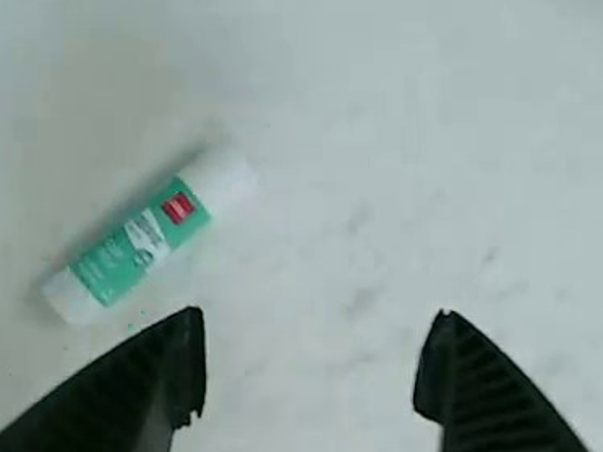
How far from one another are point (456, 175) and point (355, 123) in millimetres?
42

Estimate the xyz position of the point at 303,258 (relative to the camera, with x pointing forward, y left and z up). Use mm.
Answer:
(266, -1, -12)

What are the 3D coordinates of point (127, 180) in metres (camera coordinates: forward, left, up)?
(0.267, 0.065, 0.017)

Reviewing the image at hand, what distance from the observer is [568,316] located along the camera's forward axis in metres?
0.270

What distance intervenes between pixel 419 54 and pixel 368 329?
0.107 meters

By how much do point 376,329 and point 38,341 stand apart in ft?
0.397

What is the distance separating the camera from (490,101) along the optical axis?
11.07 inches

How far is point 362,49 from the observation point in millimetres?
281

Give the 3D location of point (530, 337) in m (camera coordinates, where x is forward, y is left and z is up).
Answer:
(0.268, -0.082, -0.040)

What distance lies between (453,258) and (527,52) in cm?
8.5

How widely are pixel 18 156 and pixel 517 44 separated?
19.4cm

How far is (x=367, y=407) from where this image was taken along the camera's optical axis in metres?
0.260

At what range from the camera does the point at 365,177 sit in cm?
27.3

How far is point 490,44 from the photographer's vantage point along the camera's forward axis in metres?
0.285

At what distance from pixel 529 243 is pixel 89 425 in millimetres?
206

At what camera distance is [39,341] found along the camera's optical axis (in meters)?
0.256

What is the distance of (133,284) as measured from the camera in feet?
0.850

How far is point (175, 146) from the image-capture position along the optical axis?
270mm
